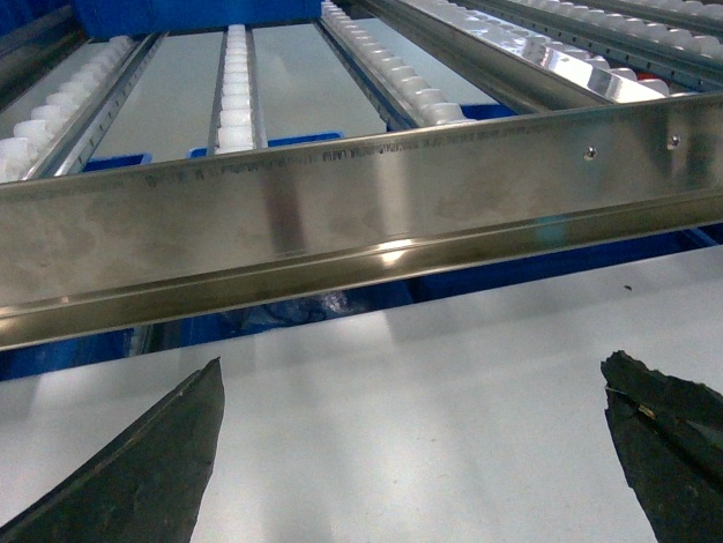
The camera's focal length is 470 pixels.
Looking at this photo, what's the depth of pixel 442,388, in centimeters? approx. 33.4 centimeters
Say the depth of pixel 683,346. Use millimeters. approx. 357 millimeters
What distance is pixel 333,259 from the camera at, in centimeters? approx. 28.2 centimeters
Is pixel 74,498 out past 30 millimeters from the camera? yes
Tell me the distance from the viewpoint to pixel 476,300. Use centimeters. approx. 38.8 centimeters
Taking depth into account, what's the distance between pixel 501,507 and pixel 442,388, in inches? approx. 3.4 inches
